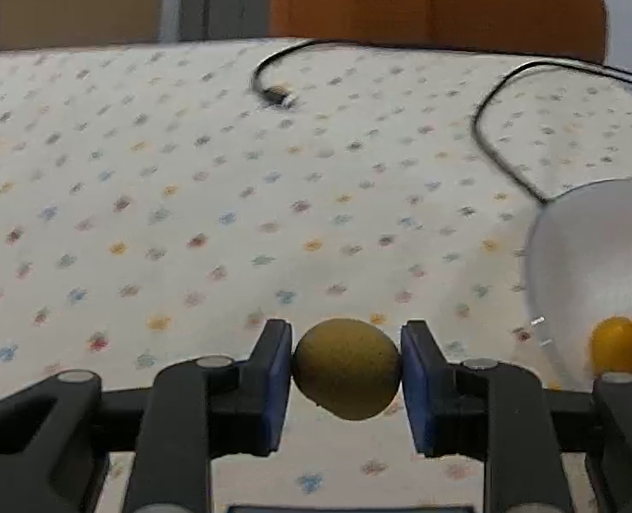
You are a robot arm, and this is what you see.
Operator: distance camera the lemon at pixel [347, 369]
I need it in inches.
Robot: 5.3 in
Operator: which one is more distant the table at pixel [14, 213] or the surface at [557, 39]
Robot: the surface at [557, 39]
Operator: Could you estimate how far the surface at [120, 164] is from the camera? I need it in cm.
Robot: 33.7 cm
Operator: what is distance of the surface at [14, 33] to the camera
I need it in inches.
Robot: 57.3 in
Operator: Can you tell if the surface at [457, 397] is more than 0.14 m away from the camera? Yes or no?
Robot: no
